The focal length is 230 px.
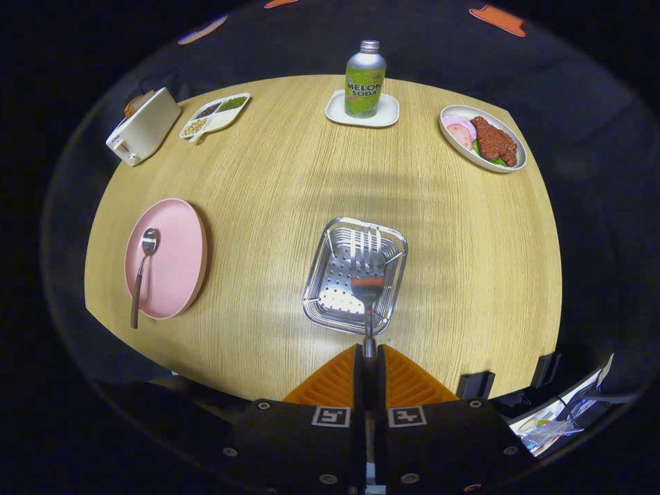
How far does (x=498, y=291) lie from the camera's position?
0.255 meters

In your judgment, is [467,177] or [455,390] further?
[467,177]

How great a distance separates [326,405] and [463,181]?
36.6cm

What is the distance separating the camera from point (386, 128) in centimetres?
33.6

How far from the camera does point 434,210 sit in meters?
0.291

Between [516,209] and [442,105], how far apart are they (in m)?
0.304

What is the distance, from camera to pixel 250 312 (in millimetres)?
281

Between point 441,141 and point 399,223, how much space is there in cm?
20.5

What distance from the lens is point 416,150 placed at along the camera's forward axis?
0.318 meters

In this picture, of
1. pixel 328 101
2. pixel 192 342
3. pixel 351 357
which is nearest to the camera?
pixel 351 357

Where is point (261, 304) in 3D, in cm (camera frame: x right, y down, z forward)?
(-9.3, 8.4, 28.2)

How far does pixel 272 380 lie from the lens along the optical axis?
258 mm

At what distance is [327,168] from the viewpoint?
322 mm

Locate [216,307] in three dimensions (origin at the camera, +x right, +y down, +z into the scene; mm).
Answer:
(-170, 96, 288)

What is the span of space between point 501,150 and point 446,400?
1.434ft

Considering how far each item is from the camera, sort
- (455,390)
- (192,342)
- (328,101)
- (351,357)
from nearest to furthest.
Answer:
(351,357)
(455,390)
(192,342)
(328,101)

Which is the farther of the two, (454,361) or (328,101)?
(328,101)

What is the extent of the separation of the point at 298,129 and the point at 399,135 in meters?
0.178

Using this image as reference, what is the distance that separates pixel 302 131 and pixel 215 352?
17.03 inches

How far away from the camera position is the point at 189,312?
291mm

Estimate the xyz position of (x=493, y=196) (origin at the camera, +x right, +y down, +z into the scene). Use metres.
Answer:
(0.260, -0.101, 0.286)

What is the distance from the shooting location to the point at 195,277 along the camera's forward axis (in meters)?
0.285

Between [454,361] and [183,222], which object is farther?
[183,222]
